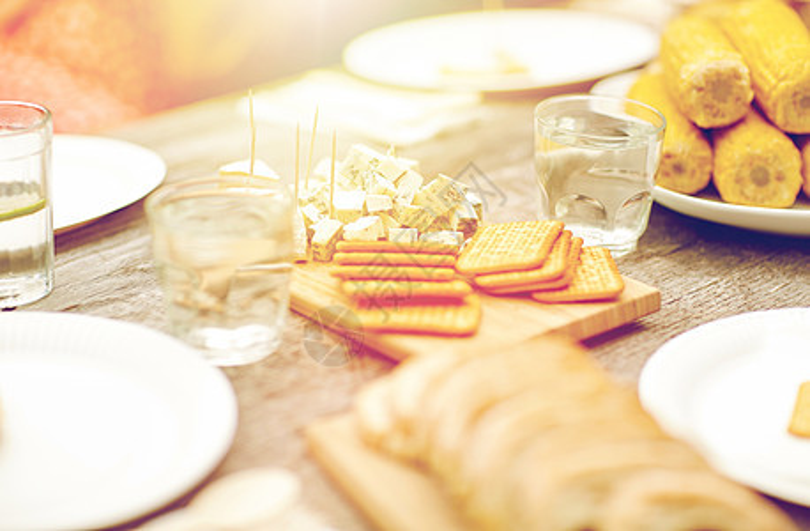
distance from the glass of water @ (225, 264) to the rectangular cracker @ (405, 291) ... 9 cm
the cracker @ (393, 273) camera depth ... 68 cm
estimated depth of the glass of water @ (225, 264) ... 63 cm
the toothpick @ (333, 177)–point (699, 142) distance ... 22 cm
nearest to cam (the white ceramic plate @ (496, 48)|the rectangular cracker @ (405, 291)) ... the rectangular cracker
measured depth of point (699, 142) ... 80 cm
